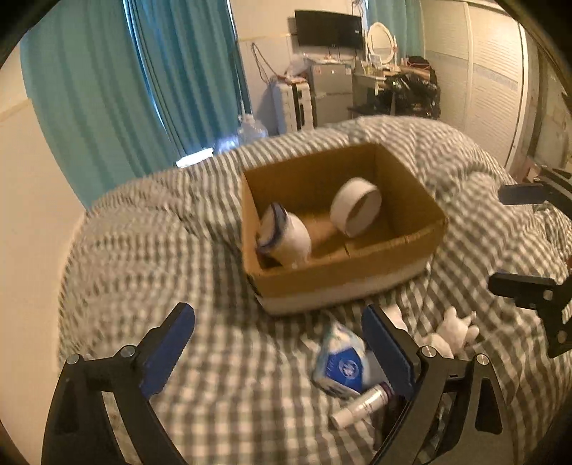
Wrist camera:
<question>I'd like the distance from the camera to the cardboard box at pixel (350, 275). A rough figure will do.</question>
<answer>202 mm.</answer>
<question>Give the depth of the grey-and-white checked duvet at pixel (143, 250) relative to the camera. A rough figure will do.</question>
<answer>308 mm.</answer>
<question>Based on this photo, what's the distance between the blue-and-white packet at pixel (340, 361) and the grey-and-white checked duvet at pixel (143, 250)? A rough figure will do.</question>
<answer>322 mm.</answer>
<question>Find the real distance, not the image one, between the white suitcase at pixel (290, 104) and the cardboard box at pixel (350, 275). A rough figure will do.</question>
<answer>1853 mm.</answer>
<question>How far does the camera sit from the white suitcase at pixel (290, 104)? A rough figure will do.</question>
<answer>1605 mm.</answer>
<question>Which one's nearer, the spot at pixel (155, 361) or the blue-and-white packet at pixel (340, 361)?</question>
<answer>The spot at pixel (155, 361).</answer>
<question>Is the gap between the camera and the dark cuff at pixel (277, 220) smaller than 100 mm?</question>
<answer>No.</answer>
<question>How far does the small white tube at pixel (361, 404) sit from the dark cuff at pixel (277, 220)? A rough figure will do.</question>
<answer>219 mm.</answer>
